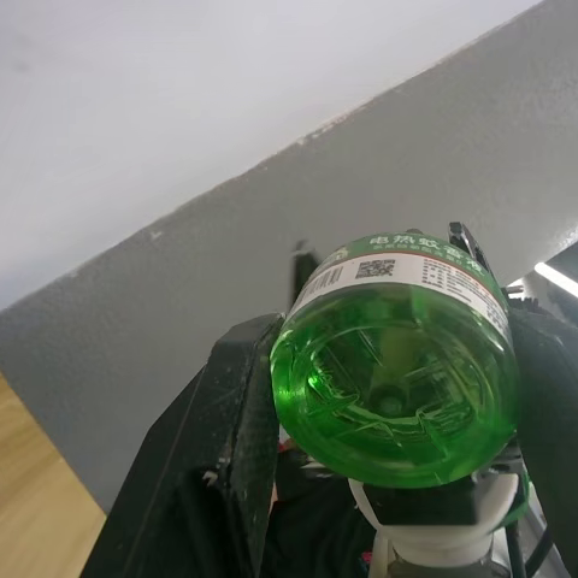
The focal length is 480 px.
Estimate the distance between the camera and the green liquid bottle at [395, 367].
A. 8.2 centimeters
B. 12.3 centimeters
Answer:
A
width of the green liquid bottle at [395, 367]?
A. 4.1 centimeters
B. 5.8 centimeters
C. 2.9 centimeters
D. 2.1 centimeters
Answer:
A
